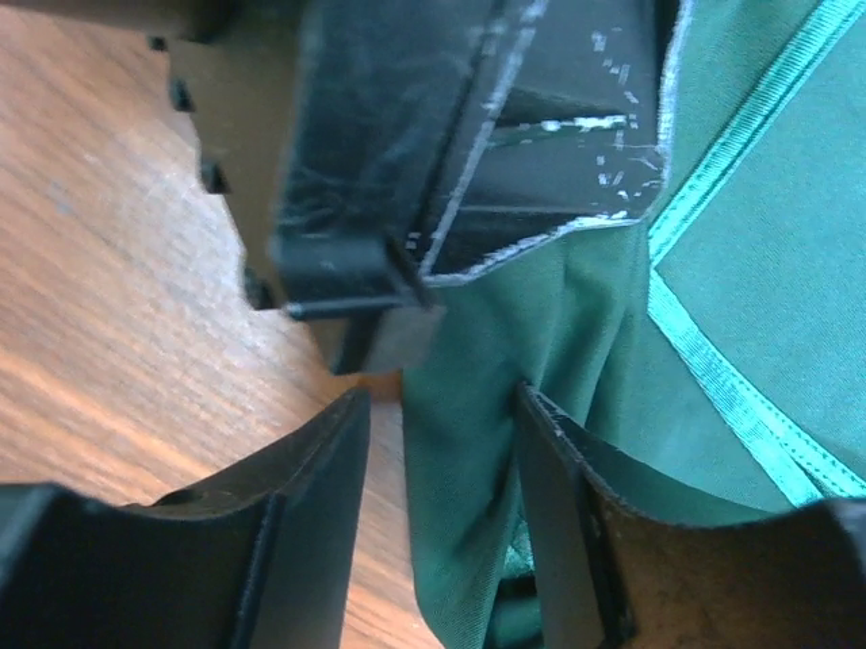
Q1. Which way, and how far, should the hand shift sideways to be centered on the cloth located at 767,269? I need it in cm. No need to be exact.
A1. The off-center distance of the cloth located at 767,269 from the gripper centerline is 9 cm right.

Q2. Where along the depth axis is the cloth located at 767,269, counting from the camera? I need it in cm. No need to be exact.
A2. The distance between the lens and the cloth located at 767,269 is 15 cm.

